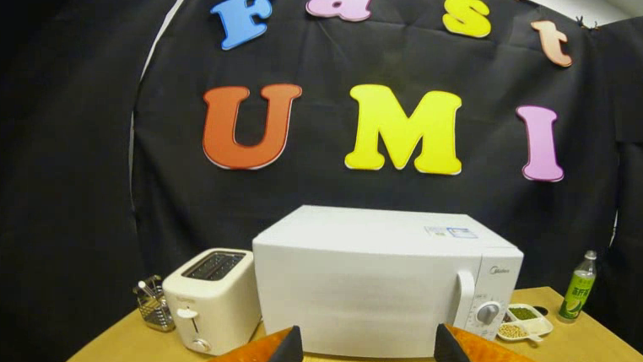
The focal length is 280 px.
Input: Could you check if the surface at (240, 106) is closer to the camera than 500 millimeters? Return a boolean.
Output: False
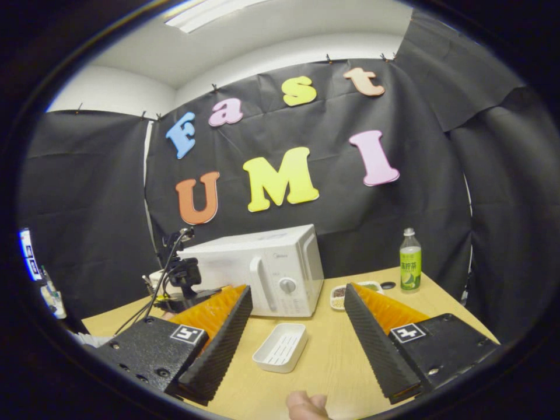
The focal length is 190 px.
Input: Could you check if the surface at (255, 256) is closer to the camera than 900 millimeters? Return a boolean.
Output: True
